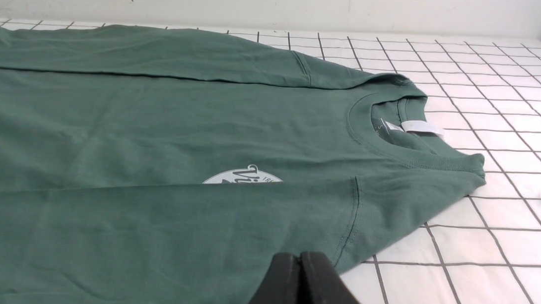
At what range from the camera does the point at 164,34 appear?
0.608 m

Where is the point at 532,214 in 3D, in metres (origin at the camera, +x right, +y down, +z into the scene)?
(0.217, 0.052, 0.366)

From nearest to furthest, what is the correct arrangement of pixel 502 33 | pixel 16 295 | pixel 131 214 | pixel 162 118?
pixel 16 295
pixel 131 214
pixel 162 118
pixel 502 33

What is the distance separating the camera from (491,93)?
57.4cm

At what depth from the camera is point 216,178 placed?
1.215ft

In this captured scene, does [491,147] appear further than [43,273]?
Yes

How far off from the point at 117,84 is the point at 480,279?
41.2cm

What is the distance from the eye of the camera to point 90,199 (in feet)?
1.120

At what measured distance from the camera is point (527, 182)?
40.5 cm

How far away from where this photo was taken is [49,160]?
0.379 m

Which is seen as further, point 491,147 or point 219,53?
point 219,53

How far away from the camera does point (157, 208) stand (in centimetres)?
33.7

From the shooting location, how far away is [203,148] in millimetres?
406

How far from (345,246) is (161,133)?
209 mm

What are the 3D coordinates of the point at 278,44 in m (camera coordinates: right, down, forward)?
(0.013, -0.170, 0.720)

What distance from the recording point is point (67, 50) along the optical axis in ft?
1.894

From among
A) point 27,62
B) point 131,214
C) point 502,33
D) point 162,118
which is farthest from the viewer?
point 502,33

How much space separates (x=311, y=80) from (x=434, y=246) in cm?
27.5

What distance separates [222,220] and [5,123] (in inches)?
9.20

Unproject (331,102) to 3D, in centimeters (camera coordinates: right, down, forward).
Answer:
(6.9, -5.6, 50.8)

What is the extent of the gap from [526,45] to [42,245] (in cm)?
75.7

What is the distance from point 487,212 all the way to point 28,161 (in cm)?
37.9

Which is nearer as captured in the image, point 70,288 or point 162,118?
point 70,288
